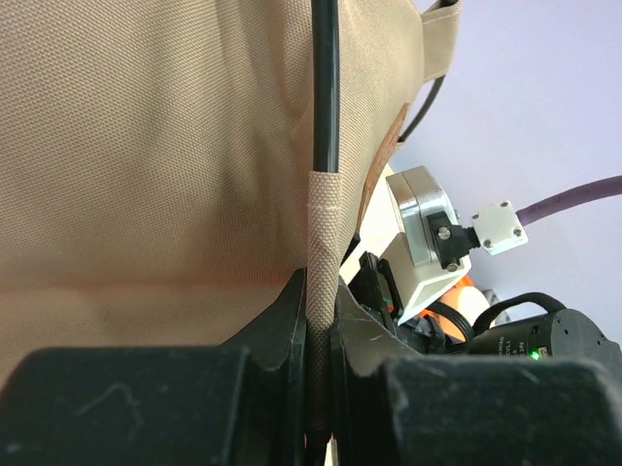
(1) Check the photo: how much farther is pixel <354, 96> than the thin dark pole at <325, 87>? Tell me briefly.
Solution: The gap is 35 mm.
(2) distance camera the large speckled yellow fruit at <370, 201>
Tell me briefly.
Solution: I don't see any large speckled yellow fruit in this image.
